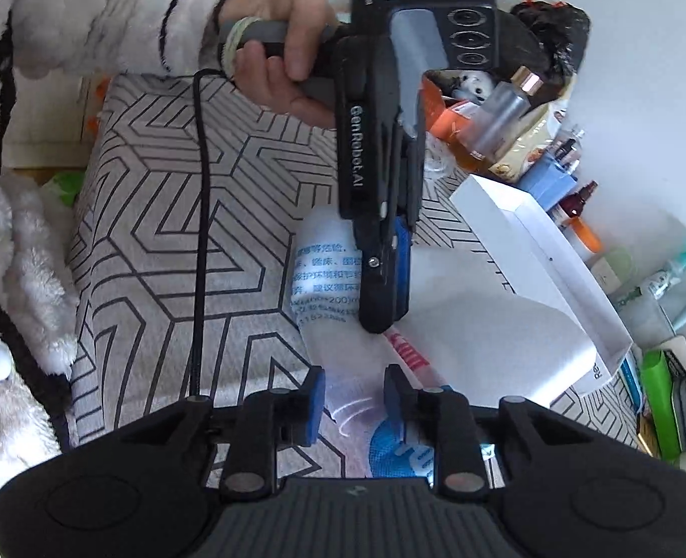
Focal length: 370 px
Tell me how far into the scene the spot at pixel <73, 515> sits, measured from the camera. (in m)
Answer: 0.038 m
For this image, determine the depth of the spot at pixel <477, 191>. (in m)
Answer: 0.406 m
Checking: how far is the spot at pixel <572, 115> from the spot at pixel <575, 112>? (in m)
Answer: 0.009 m
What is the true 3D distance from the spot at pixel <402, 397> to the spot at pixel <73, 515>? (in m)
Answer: 0.089 m
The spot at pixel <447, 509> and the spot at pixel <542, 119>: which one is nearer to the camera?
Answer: the spot at pixel <447, 509>
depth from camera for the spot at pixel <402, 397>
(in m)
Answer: 0.105 m
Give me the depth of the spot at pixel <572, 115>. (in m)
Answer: 0.568 m
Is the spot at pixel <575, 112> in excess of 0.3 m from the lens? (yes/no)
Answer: yes
